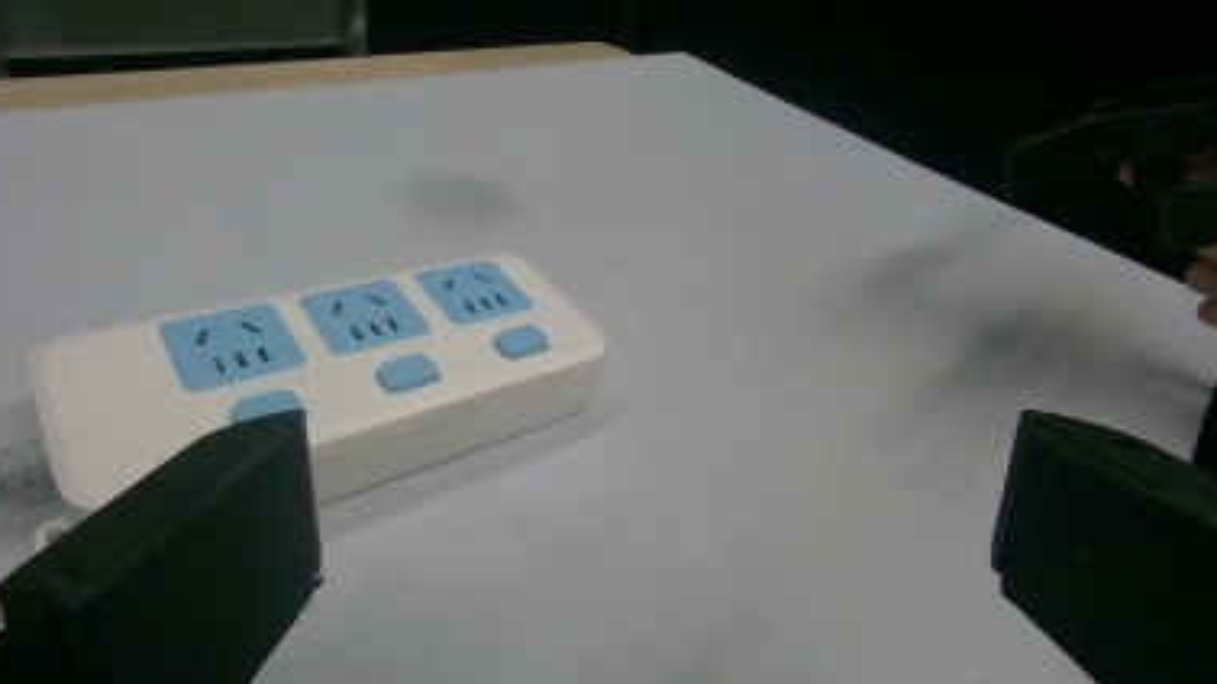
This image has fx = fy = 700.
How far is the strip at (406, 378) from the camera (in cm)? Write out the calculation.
Actual size: about 16.7 cm
Opposite edges: (44, 447), (605, 341)
Apparent size = sqrt((605 - 44)^2 + (447 - 341)^2) = 571 px
Distance from the camera = focal length * actual size / apparent size = 700 * 16.7 / 571 = 20.5 cm
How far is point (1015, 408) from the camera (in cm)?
32.9
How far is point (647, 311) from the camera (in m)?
0.33
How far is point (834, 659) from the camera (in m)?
0.21
